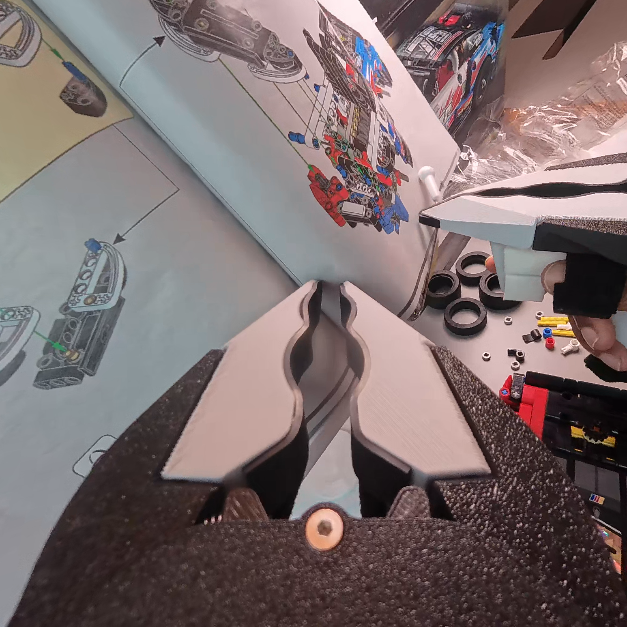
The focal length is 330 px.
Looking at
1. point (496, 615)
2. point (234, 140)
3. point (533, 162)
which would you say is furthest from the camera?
point (533, 162)

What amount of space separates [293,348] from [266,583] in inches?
2.29

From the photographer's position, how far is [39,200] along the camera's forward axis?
11.3 cm

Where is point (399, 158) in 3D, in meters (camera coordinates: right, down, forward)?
(0.052, -0.091, 0.190)

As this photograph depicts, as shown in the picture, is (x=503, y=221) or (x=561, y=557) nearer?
(x=561, y=557)

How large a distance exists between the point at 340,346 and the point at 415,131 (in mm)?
189

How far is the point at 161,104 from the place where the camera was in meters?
0.123

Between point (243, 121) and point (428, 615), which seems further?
point (243, 121)

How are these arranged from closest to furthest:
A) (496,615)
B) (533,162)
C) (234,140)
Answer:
1. (496,615)
2. (234,140)
3. (533,162)

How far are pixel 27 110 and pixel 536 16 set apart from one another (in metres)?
0.954

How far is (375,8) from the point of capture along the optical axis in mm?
304

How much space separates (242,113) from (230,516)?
13.3 cm

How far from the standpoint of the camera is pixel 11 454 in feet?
0.384

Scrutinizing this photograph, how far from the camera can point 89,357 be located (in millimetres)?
123

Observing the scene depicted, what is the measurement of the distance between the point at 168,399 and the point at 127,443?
1.2 centimetres

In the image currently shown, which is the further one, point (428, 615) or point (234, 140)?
point (234, 140)

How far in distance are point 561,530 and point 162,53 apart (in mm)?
170

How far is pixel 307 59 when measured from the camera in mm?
149

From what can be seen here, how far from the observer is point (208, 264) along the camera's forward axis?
13.4 cm

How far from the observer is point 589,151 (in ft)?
1.113

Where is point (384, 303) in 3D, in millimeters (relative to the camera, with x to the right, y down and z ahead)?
(37, -5, 161)

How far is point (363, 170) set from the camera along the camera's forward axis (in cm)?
16.2

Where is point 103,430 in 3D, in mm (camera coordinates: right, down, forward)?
(-76, 43, 127)
